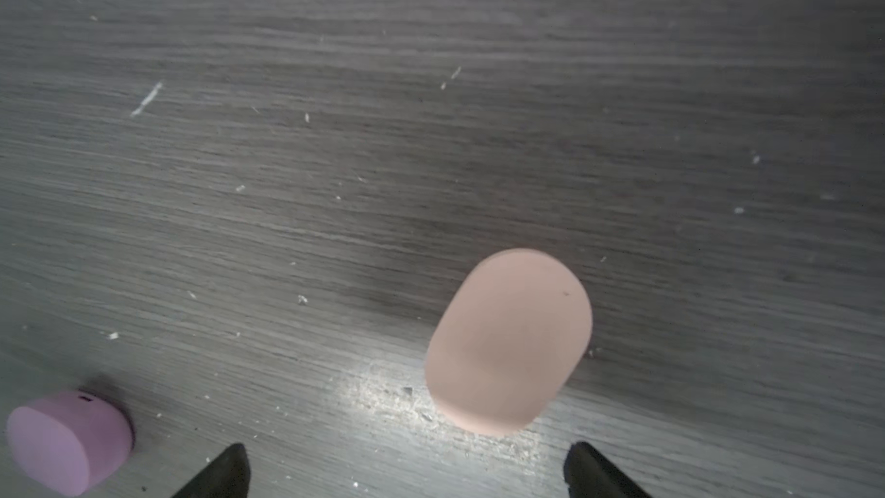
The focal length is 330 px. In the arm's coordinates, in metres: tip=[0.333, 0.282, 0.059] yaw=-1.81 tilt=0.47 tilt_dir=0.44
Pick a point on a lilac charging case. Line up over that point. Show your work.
Lilac charging case: at (70, 435)
Going straight down, the gripper lands at: (440, 391)
Error right in the picture ≈ -0.180 m
Error up in the picture ≈ -0.031 m
Picture right, in the arm's axes = (cos(yaw), sin(yaw)) = (cos(-1.81), sin(-1.81)) = (-0.237, -0.972)
Picture up, in the arm's axes = (-sin(yaw), cos(yaw)) = (0.972, -0.237)
Move = error right × picture right + error up × picture up = -0.180 × (-0.237, -0.972) + (-0.031) × (0.972, -0.237) = (0.013, 0.182) m
Goal = tip + move = (0.333, 0.282) + (0.013, 0.182) = (0.346, 0.464) m
Length of the move = √(0.013² + 0.182²) = 0.182 m
Lined up before the move (within 0.02 m)? 0.182 ≥ 0.02, so no
